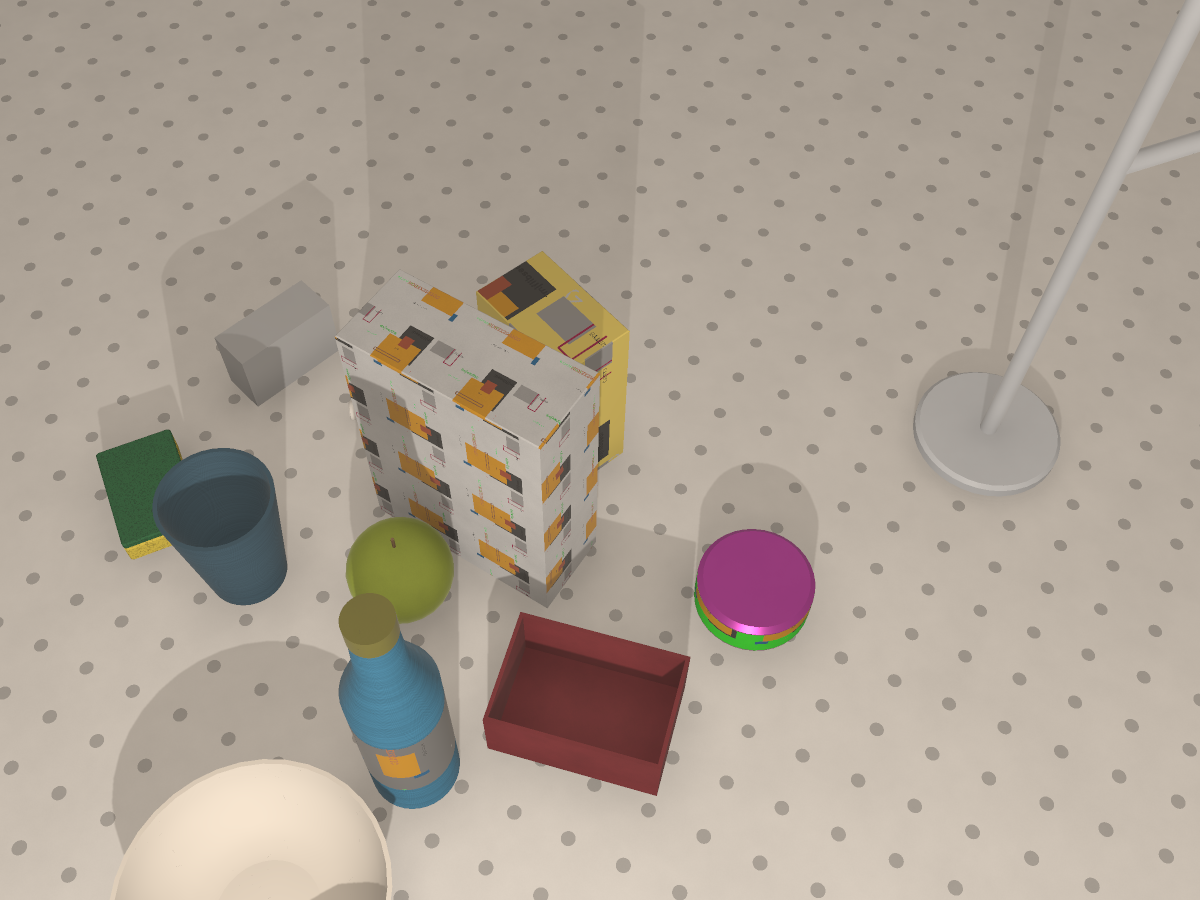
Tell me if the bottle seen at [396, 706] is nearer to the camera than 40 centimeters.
No.

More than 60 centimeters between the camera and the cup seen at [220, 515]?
Yes.

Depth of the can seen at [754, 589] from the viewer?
88.1 centimeters.

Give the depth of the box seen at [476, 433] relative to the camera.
76.1 centimeters.

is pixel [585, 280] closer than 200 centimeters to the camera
Yes.

